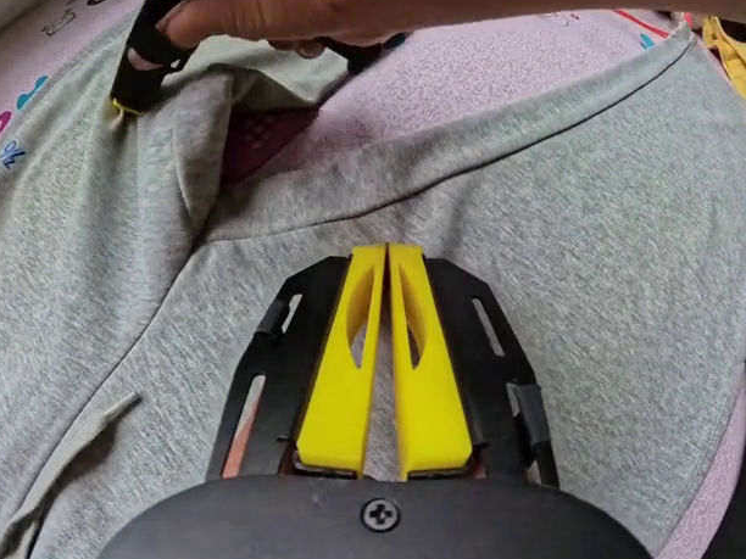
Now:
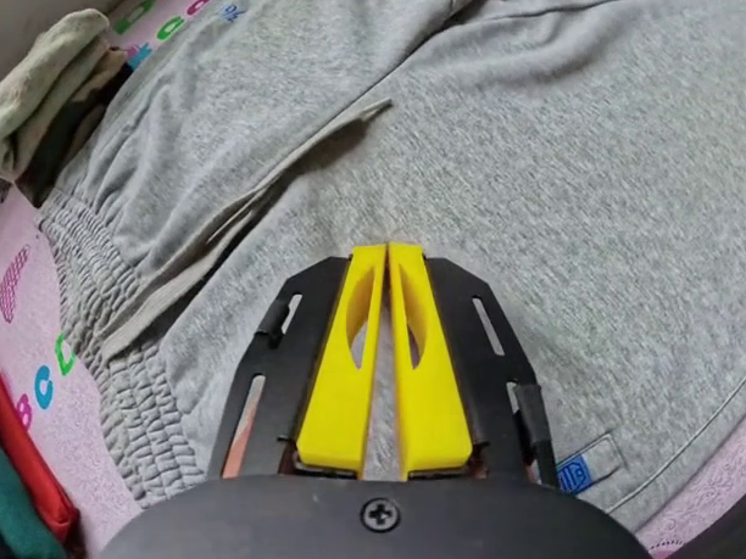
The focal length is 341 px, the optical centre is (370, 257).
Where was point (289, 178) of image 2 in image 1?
[58, 494]
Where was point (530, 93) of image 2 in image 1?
hidden
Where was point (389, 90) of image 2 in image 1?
[142, 383]
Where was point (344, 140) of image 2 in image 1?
[101, 454]
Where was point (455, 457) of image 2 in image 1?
on the gripper
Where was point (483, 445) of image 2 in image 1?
on the gripper
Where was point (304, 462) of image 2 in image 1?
on the gripper
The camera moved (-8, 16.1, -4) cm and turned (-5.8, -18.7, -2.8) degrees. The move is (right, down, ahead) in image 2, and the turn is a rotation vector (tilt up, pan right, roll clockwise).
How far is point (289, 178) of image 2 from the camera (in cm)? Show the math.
In image 1: (58, 494)
Lens distortion: too large to triangulate
Depth by eye ≈ 21.3 cm
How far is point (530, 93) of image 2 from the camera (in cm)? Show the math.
In image 1: hidden, so can't triangulate
Depth by eye ≈ 20.4 cm
